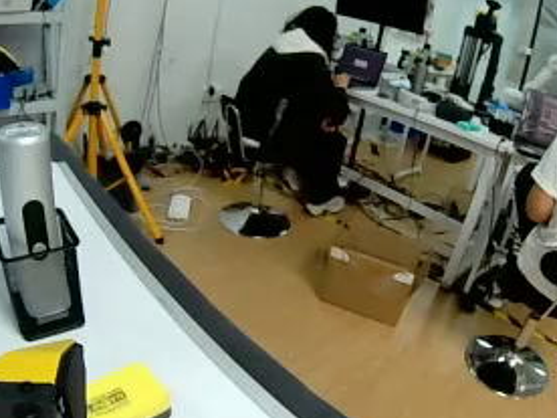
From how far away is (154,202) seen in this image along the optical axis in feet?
7.39

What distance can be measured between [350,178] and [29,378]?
265.9cm

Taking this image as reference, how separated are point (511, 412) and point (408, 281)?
2.105 ft

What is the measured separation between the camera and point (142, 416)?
11.37 inches

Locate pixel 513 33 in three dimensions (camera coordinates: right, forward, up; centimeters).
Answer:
(312.0, 470.7, 231.6)

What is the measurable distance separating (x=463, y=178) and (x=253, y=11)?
7.421 ft

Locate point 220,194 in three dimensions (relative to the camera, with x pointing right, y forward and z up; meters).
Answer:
(-0.337, 2.480, 0.080)

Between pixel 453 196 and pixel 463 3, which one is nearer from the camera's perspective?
pixel 453 196

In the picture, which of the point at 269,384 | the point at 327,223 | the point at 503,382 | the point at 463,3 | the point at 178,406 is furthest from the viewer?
the point at 463,3

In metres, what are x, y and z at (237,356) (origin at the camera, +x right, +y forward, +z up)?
(-0.042, 0.394, -0.142)

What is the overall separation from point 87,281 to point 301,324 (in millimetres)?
1249

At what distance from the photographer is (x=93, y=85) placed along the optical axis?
5.715 feet

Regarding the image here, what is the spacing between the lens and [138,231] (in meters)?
0.56

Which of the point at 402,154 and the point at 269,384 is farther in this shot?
the point at 402,154

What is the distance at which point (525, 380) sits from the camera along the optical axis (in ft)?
4.44

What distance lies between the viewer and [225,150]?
2786 mm

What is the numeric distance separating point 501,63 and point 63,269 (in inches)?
235.25

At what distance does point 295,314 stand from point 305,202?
0.92m

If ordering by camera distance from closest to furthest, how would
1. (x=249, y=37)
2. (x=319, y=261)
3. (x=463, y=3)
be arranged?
(x=319, y=261) → (x=249, y=37) → (x=463, y=3)

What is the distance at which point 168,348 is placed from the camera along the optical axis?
0.39 m

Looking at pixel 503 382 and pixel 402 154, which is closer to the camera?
pixel 503 382

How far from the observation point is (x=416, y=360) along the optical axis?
1.48 m

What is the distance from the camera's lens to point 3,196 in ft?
1.03
